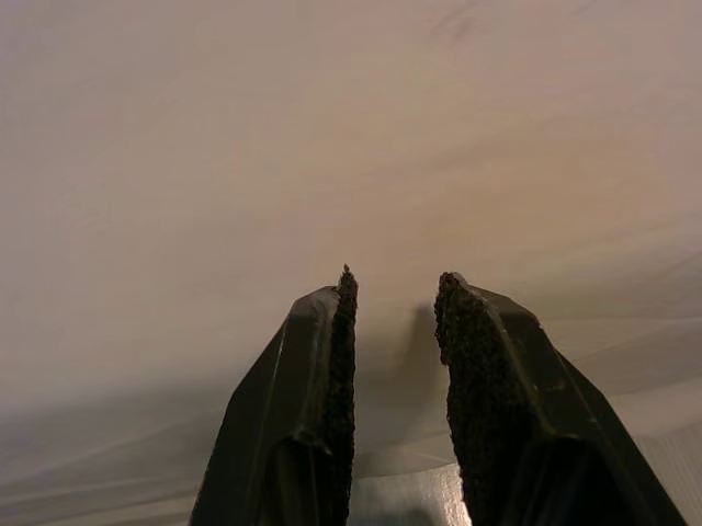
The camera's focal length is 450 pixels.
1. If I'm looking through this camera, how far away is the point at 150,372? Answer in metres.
0.130 metres.
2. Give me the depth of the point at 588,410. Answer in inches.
Somewhere near 2.4 inches.
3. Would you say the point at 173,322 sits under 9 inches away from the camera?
yes
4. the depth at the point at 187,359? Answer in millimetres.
Roughly 128 millimetres.
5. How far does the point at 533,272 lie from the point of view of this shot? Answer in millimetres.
It's roughly 126 millimetres from the lens.
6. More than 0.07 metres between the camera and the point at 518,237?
yes
